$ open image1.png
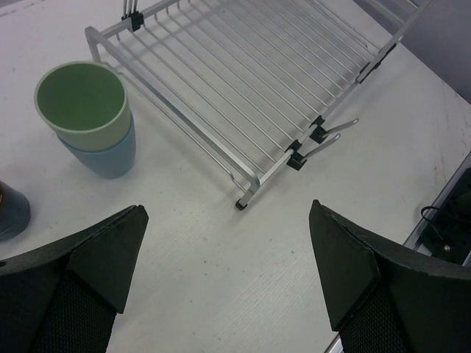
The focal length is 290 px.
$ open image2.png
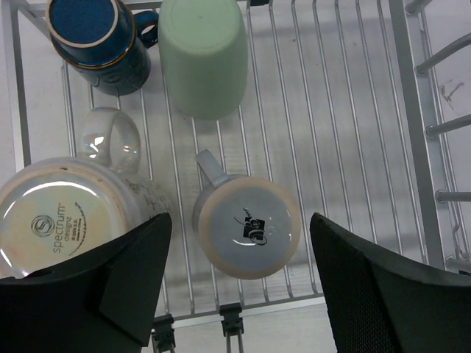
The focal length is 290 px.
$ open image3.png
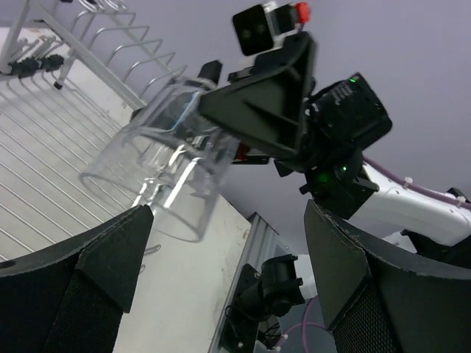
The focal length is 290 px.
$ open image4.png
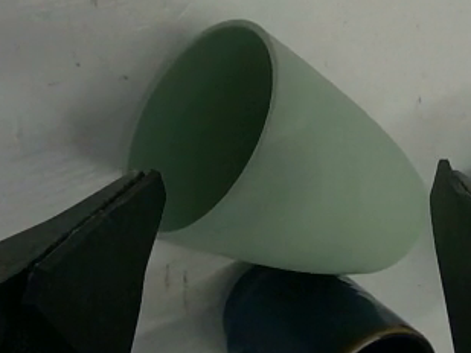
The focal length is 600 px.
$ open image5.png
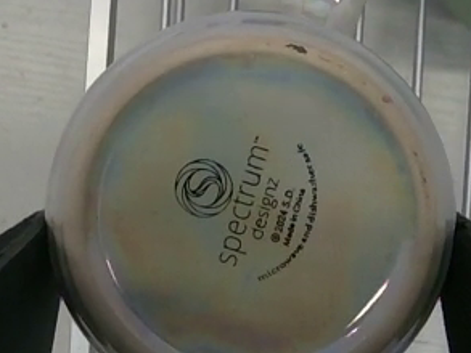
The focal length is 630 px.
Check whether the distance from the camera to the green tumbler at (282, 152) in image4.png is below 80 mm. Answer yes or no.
No
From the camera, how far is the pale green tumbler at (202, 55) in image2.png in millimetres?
Around 184 mm
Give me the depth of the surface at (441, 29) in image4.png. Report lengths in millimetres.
Around 284 mm
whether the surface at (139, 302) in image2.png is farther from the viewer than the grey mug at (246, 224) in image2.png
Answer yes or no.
No
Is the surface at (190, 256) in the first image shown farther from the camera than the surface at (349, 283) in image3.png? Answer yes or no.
Yes
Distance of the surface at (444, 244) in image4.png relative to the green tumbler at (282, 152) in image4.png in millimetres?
Around 59 mm
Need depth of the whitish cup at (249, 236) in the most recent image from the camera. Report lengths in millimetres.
Around 130 mm
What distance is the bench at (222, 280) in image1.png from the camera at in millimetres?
Around 373 mm
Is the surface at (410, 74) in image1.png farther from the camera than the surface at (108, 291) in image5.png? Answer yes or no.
Yes
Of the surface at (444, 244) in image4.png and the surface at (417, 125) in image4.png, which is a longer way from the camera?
The surface at (417, 125) in image4.png
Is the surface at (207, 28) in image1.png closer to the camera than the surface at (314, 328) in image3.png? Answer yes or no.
Yes
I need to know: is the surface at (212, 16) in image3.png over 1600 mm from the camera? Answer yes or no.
No
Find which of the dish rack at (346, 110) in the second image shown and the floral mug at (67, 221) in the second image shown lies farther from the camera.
The dish rack
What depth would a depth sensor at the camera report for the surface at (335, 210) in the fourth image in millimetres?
Around 197 mm
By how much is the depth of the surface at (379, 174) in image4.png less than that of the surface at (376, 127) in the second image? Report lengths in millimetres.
137 mm
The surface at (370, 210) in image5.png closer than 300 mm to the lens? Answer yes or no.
Yes
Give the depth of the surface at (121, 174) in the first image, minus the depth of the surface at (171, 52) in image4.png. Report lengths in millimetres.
151 mm
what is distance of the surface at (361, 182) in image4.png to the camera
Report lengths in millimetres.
Around 202 mm
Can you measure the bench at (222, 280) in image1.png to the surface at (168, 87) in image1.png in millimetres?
Around 304 mm
